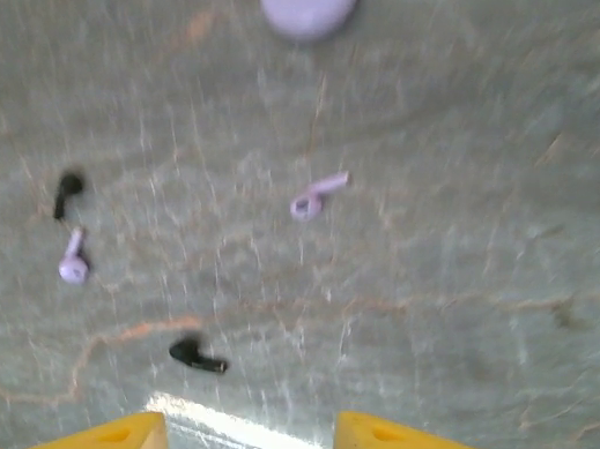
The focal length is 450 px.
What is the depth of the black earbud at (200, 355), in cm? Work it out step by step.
Real span ≈ 3.2 cm
Opposite edges: (175, 342), (226, 369)
Span in pixels = sqrt((226 - 175)^2 + (369 - 342)^2) = 58 px
Depth = focal length * real span / span in pixels = 450 * 3.2 / 58 = 24.8 cm
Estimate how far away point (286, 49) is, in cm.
23.7
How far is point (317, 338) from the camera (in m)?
0.23
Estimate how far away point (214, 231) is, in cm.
25.2
